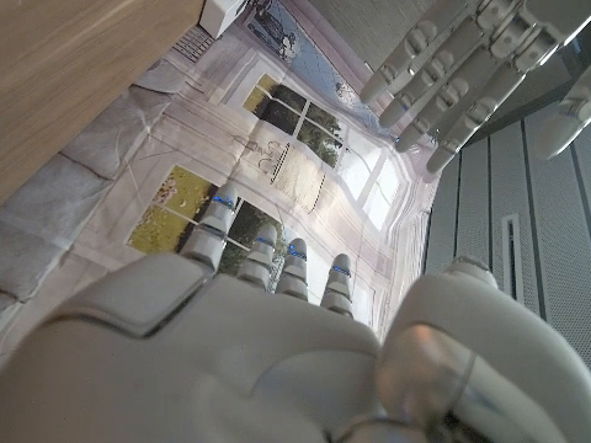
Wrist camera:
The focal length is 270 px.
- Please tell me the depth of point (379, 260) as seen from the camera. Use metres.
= 0.738
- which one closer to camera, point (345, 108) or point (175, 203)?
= point (175, 203)
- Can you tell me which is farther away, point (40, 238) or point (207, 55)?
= point (207, 55)
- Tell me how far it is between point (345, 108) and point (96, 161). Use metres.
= 0.607
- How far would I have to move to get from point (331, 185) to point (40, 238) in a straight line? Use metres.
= 0.510
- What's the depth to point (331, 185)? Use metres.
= 0.636
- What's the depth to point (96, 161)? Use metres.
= 0.449
